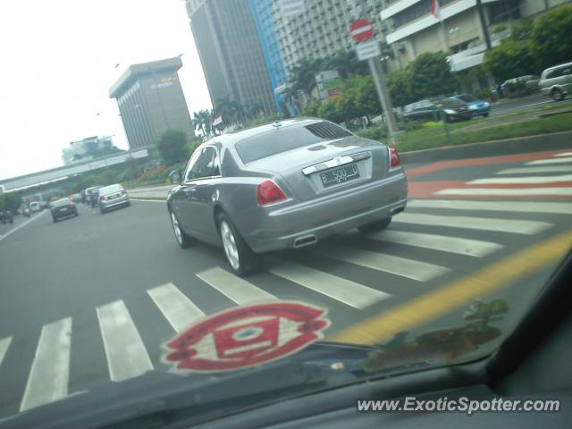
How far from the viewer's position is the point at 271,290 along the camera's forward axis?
5.51 m

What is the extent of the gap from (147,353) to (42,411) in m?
1.81

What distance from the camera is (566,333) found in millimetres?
1877

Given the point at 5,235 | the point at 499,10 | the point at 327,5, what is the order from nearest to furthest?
the point at 5,235, the point at 499,10, the point at 327,5

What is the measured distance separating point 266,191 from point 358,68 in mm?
55767

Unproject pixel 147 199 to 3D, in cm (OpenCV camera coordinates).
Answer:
(-804, -86, 3222)

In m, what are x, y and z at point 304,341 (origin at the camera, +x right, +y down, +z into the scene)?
(0.09, 0.63, 2.75)

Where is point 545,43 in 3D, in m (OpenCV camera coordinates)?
(15.65, -10.32, 33.34)

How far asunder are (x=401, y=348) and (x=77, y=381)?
8.37 ft

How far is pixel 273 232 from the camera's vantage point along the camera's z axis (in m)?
5.50

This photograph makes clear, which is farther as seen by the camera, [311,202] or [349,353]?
[311,202]

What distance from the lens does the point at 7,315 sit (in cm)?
714

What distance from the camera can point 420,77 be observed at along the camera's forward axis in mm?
36938

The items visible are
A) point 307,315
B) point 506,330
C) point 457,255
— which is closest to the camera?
point 506,330

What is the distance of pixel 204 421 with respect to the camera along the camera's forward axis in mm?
2062

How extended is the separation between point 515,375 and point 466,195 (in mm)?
6665

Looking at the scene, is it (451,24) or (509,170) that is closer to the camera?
(509,170)

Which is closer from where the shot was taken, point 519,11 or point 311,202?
point 311,202

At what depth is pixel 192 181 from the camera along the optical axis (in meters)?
7.71

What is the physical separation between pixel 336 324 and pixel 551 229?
9.15ft

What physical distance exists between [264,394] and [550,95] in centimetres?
2559

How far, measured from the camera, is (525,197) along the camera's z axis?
7047 mm

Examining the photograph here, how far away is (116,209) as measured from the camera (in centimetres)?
2998
